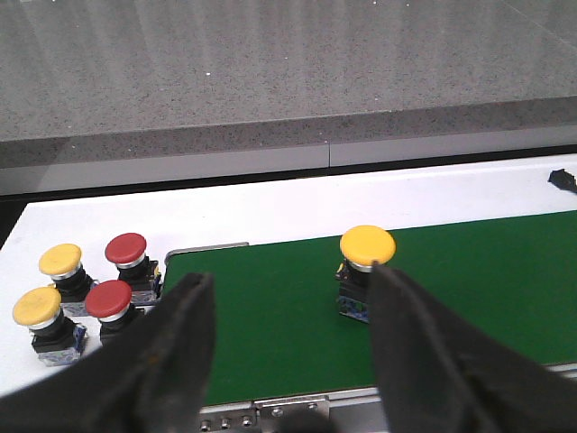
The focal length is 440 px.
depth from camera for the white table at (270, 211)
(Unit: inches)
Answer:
Roughly 22.2 inches
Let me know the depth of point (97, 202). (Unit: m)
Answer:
Roughly 0.597 metres
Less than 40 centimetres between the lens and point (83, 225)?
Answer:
No
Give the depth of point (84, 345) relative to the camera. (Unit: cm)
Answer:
Roughly 42.5 centimetres
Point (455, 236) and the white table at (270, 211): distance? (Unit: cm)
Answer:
Roughly 23.4 centimetres
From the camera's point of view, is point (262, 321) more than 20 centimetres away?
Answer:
Yes
